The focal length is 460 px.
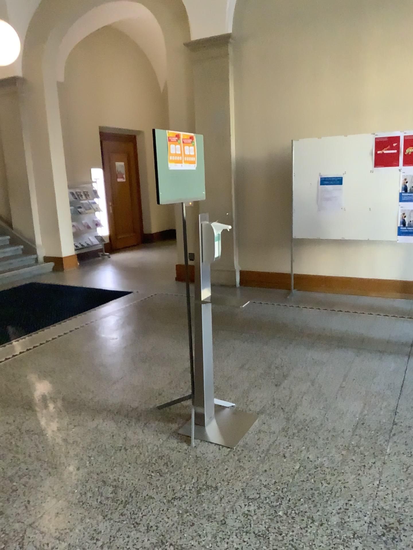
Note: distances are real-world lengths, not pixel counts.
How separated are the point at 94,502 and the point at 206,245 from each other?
1.45m

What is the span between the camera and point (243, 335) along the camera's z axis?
4434mm

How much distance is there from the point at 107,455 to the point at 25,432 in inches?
25.2

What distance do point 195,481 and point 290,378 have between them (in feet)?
4.43

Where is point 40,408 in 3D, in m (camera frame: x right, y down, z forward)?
(-1.14, 0.97, 3.19)

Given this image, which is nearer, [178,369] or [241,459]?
[241,459]

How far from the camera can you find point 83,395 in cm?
336

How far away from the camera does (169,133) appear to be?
105 inches

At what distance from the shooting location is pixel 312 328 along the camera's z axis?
457cm

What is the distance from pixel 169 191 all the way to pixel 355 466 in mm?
1838

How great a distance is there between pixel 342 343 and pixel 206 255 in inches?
82.5

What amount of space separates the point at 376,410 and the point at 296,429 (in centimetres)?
58

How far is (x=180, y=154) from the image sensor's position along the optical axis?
8.82ft

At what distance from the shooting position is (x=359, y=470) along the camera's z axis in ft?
7.91

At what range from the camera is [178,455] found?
2.59 metres

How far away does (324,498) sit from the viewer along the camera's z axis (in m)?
2.21

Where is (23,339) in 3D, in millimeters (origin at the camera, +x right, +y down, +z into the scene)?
(-1793, 696, 4527)

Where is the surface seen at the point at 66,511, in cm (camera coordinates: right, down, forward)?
(-66, 116, 219)

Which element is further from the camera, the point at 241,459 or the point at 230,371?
the point at 230,371

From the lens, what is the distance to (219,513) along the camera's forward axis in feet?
7.02

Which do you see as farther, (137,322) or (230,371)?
(137,322)

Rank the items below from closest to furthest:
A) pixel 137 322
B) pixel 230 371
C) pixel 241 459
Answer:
pixel 241 459
pixel 230 371
pixel 137 322

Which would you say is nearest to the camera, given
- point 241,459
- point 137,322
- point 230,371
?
point 241,459
